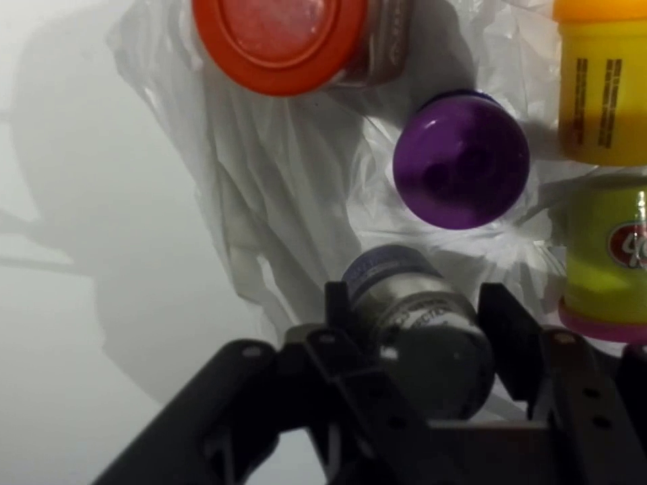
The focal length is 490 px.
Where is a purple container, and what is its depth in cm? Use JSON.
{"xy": [461, 162], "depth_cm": 16.7}
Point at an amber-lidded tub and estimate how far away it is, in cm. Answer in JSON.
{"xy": [633, 87], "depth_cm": 15.9}
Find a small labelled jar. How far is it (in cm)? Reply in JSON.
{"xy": [422, 329], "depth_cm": 13.6}
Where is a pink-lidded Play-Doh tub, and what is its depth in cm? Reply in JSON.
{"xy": [633, 259], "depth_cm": 18.3}
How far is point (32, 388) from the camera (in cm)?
36.2
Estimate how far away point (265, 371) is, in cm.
11.2
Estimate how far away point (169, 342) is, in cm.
31.2
